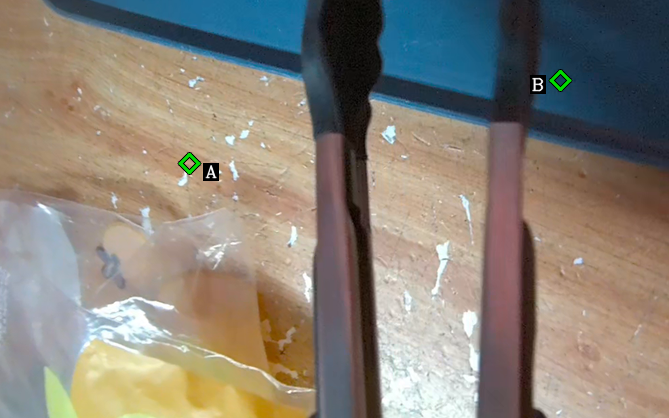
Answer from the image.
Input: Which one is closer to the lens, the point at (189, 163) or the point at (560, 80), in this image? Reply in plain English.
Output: Weighing the point at (189, 163) against the point at (560, 80) for camera distance, the nearer is the point at (560, 80).
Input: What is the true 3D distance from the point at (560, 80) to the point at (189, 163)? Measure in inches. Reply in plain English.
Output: The estimated distance from the point at (189, 163) to the point at (560, 80) is 6.9 inches.
